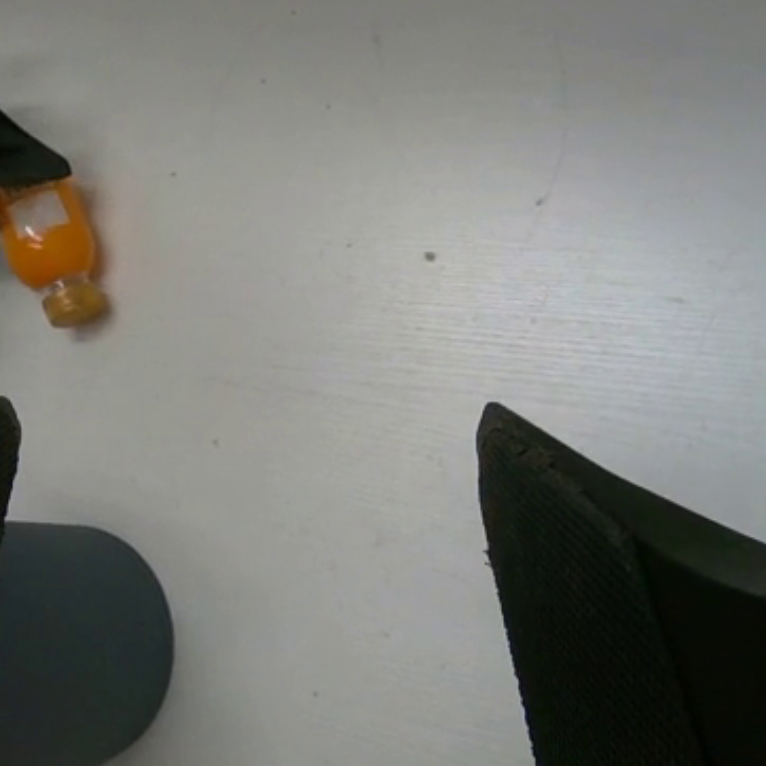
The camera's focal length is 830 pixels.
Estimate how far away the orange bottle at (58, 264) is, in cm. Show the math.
Physical size ≈ 10.3 cm
Edge pixels: (27, 189), (83, 324)
Apparent size = √((83 − 27)² + (324 − 189)²) = 146 px
Distance = focal length × physical size ÷ apparent size = 830 × 10.3 ÷ 146 = 58.6 cm
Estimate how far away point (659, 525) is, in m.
0.091
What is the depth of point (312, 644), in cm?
51.1
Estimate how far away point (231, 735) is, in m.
0.520
